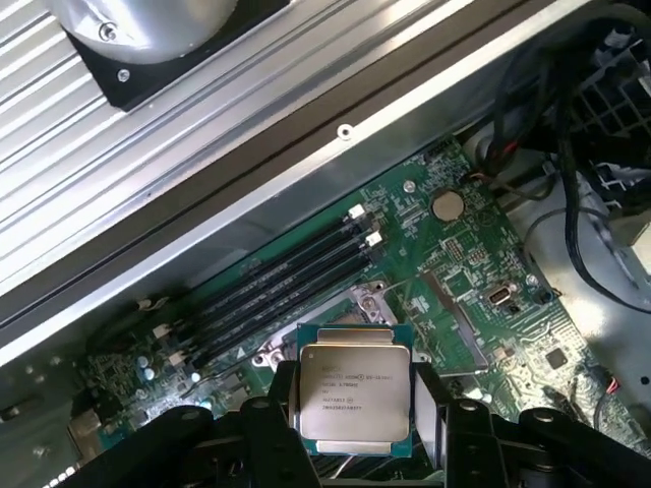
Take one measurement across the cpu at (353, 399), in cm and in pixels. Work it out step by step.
Physical size: about 4.4 cm
Endpoints: (353, 327), (353, 453)
Size in the image = 453 - 327 = 126 px
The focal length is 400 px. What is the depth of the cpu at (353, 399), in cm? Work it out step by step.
Distance from the camera = focal length * physical size / size in the image = 400 * 4.4 / 126 = 14.0 cm
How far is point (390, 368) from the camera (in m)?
0.143
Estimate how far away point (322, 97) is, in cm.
12.0
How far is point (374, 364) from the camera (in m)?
0.144
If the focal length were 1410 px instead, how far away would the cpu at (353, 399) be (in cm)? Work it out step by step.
Distance from the camera = focal length * physical size / size in the image = 1410 * 4.4 / 126 = 49.2 cm
